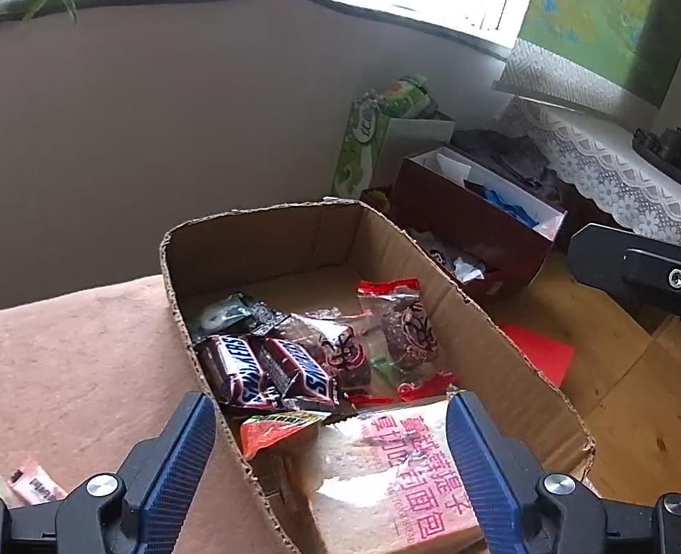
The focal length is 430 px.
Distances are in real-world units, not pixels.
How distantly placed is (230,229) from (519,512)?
0.265 m

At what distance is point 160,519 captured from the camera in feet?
0.236

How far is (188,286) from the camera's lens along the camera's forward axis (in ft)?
0.984

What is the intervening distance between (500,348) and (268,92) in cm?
64.1

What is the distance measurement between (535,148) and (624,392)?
0.620 m

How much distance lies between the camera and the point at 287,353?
0.243 meters

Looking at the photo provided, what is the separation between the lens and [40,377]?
0.225 m

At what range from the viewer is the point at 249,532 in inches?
7.61

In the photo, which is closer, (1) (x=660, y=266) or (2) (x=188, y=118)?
(1) (x=660, y=266)

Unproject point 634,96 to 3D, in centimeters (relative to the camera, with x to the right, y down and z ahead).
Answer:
(121.8, -75.1, 138.2)

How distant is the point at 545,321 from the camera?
0.806 metres

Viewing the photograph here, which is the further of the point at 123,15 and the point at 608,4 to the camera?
the point at 608,4

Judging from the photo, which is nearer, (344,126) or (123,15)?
(123,15)

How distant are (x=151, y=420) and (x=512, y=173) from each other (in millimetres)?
912

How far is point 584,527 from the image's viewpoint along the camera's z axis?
0.061 metres

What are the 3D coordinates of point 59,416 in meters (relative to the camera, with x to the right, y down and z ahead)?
(-0.168, 0.083, 0.211)

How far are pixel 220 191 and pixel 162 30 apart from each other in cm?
33.7

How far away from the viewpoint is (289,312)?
31.8 cm

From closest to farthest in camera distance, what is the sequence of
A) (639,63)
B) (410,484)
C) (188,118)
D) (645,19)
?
(410,484) < (188,118) < (645,19) < (639,63)

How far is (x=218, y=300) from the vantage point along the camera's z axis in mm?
309

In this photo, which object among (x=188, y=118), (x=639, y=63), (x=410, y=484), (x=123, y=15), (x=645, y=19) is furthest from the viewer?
(x=639, y=63)

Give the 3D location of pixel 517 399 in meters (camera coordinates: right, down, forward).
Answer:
(0.111, 0.076, 0.249)

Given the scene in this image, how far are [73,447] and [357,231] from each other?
26.4 centimetres
